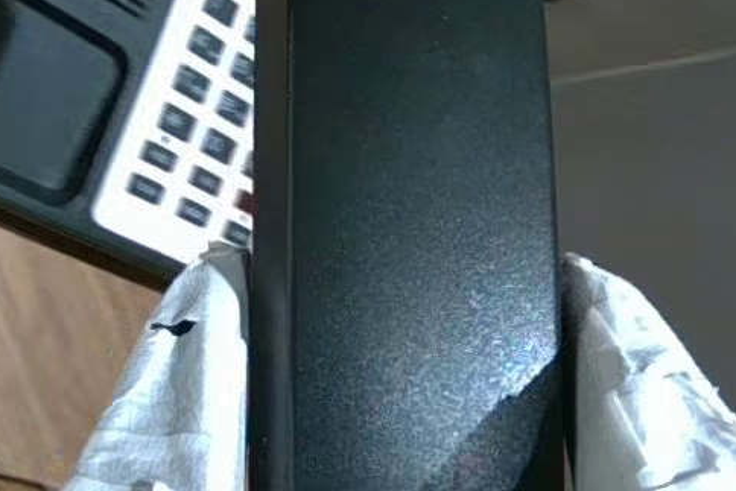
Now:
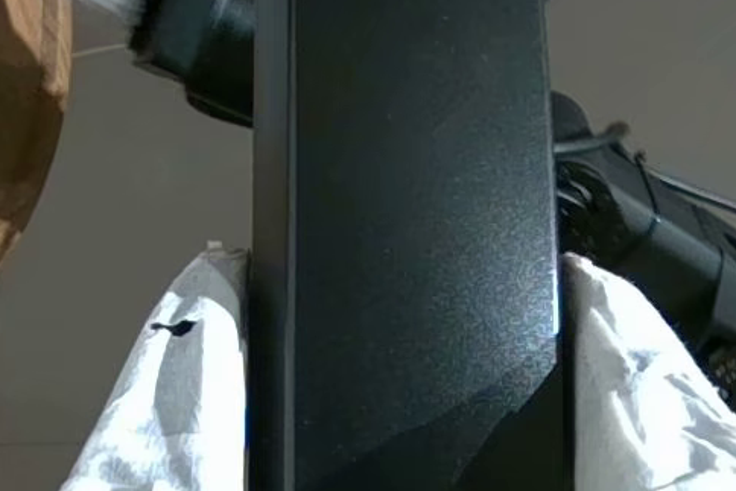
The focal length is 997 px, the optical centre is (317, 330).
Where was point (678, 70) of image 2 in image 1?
out of view
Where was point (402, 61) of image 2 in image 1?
moved
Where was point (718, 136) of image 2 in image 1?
out of view
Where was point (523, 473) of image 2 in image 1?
on the gripper
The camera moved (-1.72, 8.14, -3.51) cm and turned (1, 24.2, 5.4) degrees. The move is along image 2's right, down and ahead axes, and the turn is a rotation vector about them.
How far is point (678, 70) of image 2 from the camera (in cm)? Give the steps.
Match in image 1: out of view, so can't triangulate
Depth by eye ~ 102.1 cm
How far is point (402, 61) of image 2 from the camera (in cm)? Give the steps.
Match in image 1: it moved, so can't triangulate
Depth by eye ~ 10.6 cm
